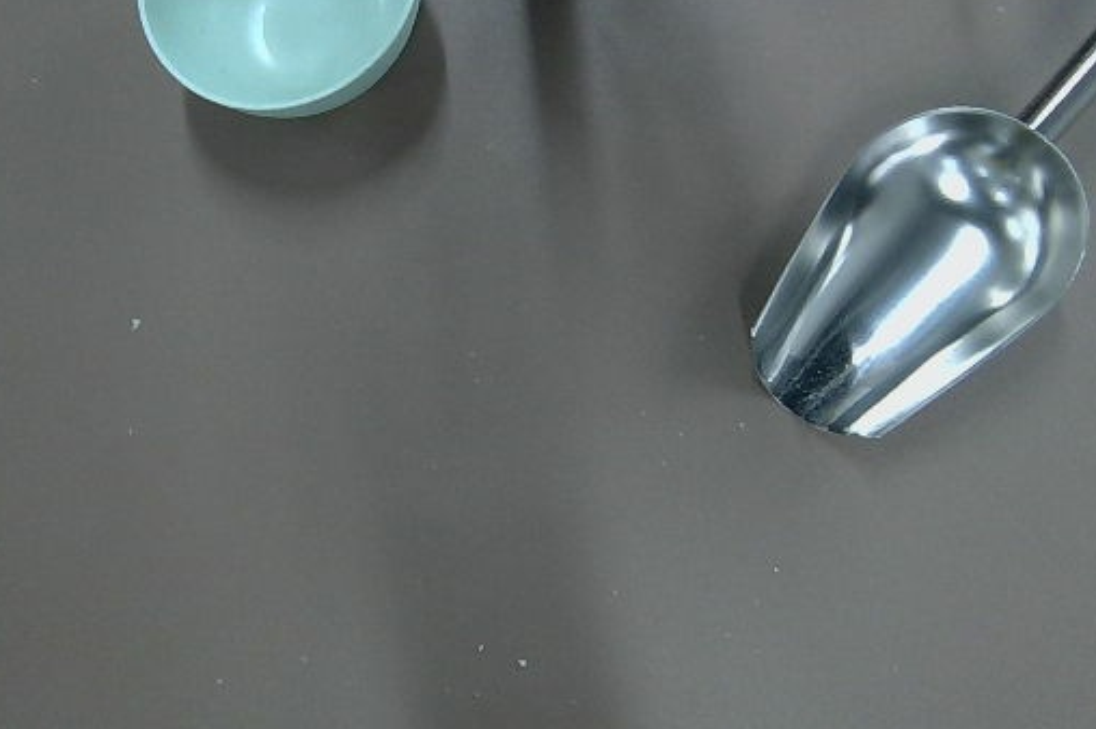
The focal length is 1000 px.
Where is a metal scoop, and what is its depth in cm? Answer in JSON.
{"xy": [943, 244], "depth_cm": 42.1}
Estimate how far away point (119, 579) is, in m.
0.476
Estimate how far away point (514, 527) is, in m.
0.452
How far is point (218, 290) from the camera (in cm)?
49.2
